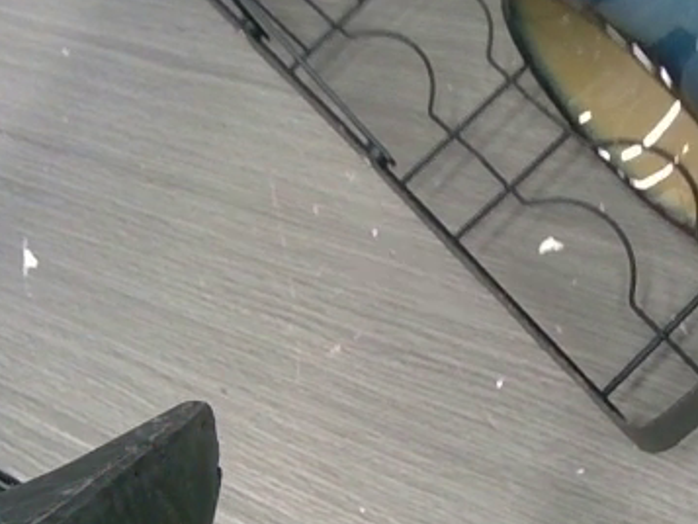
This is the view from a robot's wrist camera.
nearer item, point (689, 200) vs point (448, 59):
point (689, 200)
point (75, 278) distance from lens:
46 centimeters
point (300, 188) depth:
42 centimeters
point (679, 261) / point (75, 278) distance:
30 centimeters
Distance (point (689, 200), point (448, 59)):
14 centimeters
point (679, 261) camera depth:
33 centimeters
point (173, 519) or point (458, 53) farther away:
point (458, 53)
